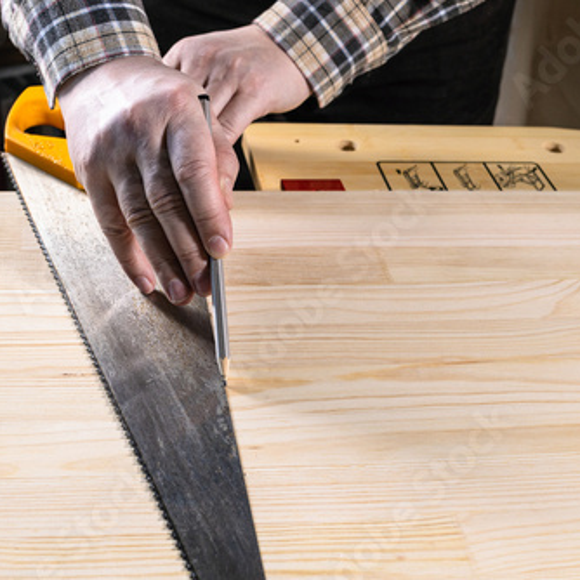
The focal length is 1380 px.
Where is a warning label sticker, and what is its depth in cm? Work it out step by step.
Pixel: (464, 176)
Edge pixels: (379, 171), (549, 179)
Size in pixels = sqrt((549 - 379)**2 + (179 - 171)**2) = 170 px
Real size ~ 13.0 cm
Distance = focal length * real size / size in pixels = 1380 * 13.0 / 170 = 105.5 cm
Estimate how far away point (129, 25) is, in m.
0.965
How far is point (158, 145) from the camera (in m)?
0.892
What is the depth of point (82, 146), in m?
0.911
